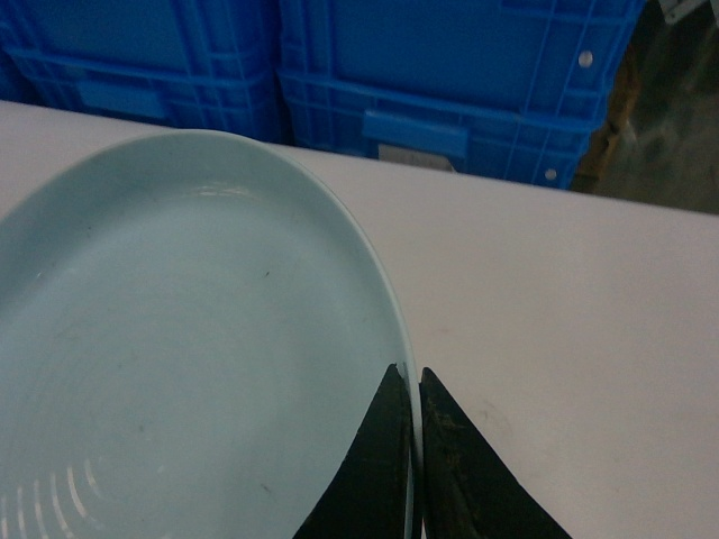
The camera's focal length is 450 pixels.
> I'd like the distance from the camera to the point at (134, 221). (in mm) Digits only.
151
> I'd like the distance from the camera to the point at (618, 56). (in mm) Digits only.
373
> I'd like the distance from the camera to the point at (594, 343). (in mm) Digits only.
302
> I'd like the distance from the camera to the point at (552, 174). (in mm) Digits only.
438
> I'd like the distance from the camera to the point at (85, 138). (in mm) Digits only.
462
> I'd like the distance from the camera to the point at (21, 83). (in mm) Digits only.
535
